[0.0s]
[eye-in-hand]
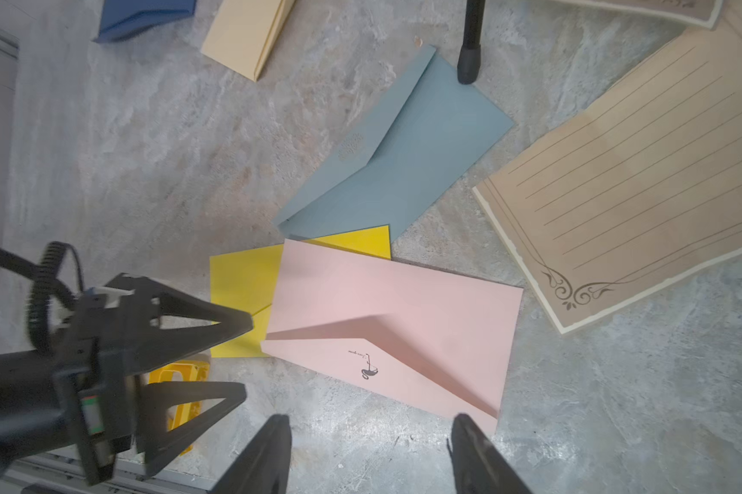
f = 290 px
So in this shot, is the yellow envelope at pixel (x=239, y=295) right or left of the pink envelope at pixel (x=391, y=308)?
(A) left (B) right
A
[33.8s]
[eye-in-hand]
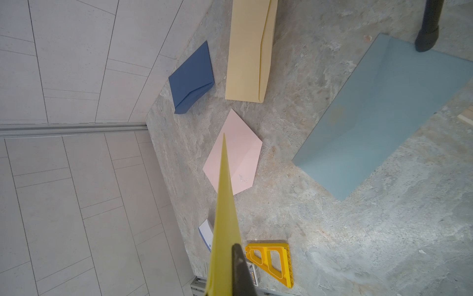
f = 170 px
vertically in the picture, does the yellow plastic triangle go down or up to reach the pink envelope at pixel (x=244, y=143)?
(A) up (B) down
A
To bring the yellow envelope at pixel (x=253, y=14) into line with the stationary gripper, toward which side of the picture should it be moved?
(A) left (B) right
A
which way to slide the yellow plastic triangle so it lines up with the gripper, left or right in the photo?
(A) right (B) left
B
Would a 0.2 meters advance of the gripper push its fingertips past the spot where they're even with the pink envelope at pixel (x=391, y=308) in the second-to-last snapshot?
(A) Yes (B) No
A
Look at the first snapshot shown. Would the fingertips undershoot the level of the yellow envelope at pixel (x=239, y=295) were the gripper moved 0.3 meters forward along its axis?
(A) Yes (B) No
B
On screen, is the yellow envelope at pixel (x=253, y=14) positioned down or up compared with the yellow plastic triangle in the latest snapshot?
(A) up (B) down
A
